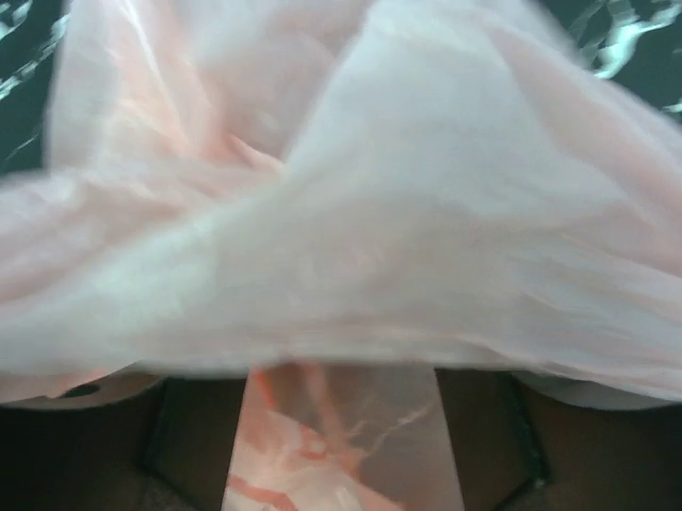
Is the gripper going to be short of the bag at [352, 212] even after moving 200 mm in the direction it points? nope
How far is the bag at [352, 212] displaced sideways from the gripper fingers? 5 mm right
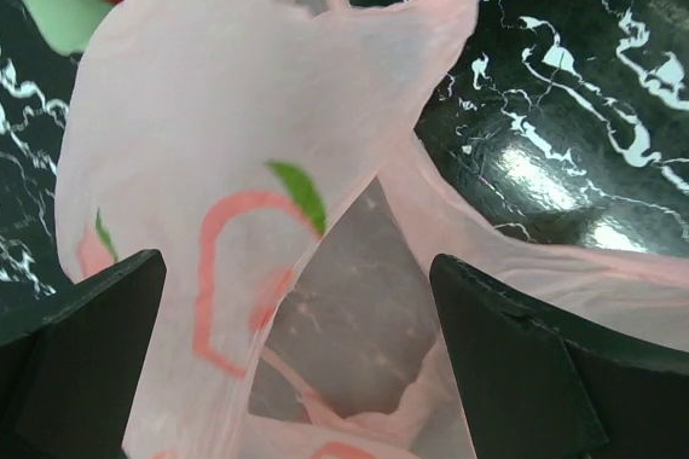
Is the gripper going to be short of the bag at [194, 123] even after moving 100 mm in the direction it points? nope
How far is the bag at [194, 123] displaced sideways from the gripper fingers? 46 mm left
